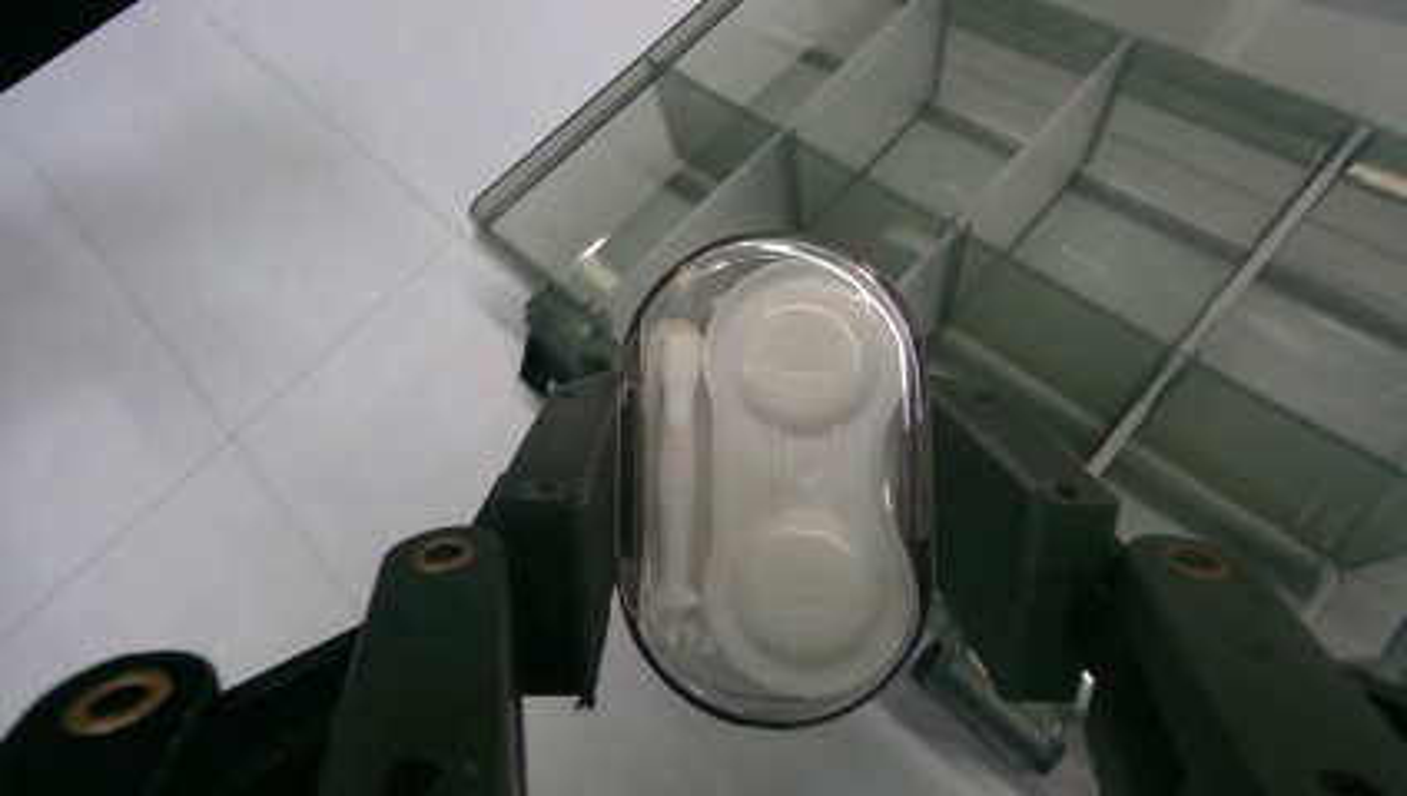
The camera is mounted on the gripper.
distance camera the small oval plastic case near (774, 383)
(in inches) I'd say 3.2 inches.
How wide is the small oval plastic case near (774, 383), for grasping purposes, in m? I'd estimate 0.035 metres.
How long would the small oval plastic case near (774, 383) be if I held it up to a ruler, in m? 0.055 metres, roughly.
